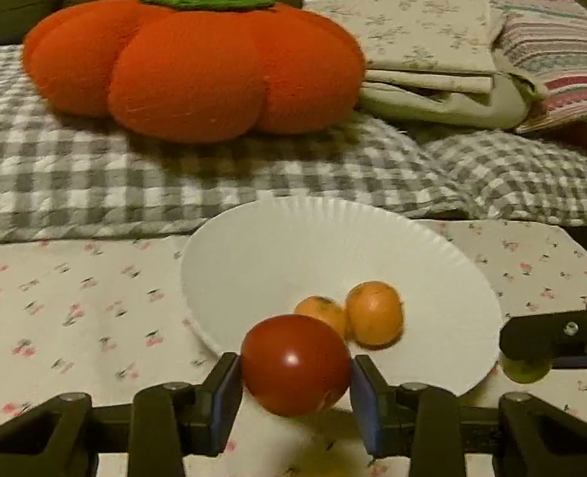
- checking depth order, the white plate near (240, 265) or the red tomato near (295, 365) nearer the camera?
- the red tomato
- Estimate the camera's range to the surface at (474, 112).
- Somewhere near 0.591m.
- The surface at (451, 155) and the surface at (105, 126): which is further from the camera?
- The surface at (451, 155), by depth.
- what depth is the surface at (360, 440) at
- Looks like 0.245m.
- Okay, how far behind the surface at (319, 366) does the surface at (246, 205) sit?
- Close to 0.222m.
